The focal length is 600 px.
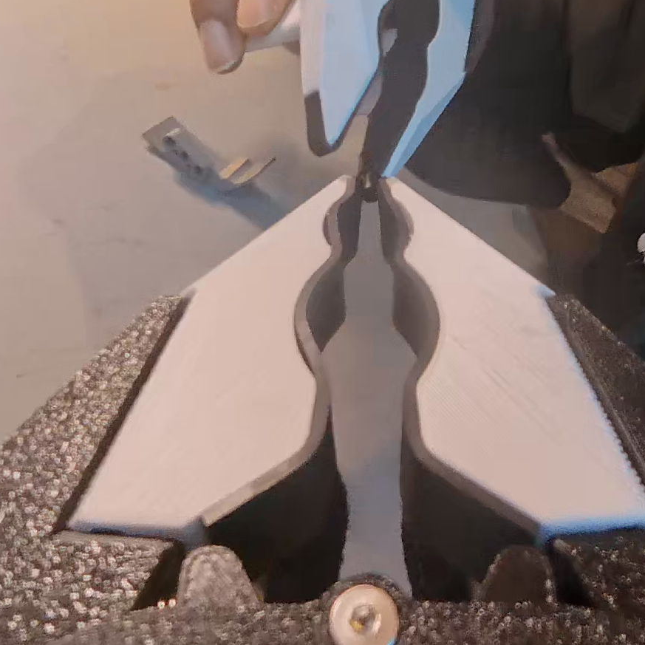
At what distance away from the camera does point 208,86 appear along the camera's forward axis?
0.313 m

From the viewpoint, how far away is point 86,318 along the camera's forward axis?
202 millimetres

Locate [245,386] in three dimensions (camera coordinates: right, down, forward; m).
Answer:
(-0.010, 0.008, 0.084)

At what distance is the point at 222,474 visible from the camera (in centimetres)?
7.3

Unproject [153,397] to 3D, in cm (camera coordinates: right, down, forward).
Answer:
(-2.2, 0.9, 8.3)

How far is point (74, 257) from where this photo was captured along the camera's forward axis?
0.214m

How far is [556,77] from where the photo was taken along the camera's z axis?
401 mm

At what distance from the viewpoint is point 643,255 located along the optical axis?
297 mm

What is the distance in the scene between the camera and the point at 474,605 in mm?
57

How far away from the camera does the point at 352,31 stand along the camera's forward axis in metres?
0.145

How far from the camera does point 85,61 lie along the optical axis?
278 millimetres
